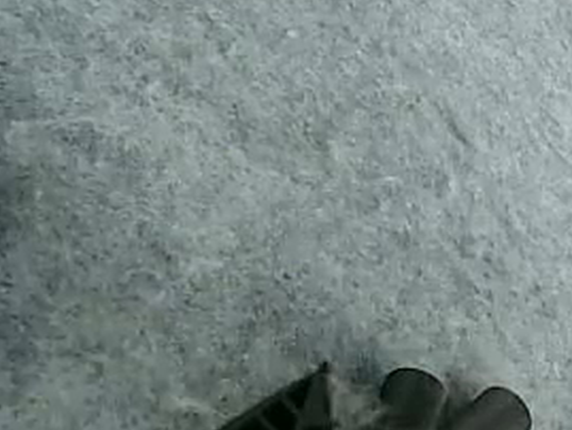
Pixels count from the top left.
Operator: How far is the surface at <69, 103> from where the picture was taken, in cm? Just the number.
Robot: 22.9
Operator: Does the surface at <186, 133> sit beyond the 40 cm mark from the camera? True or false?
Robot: False.
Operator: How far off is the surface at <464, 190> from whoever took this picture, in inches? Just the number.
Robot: 12.3
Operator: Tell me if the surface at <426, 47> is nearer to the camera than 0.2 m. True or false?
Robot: False.
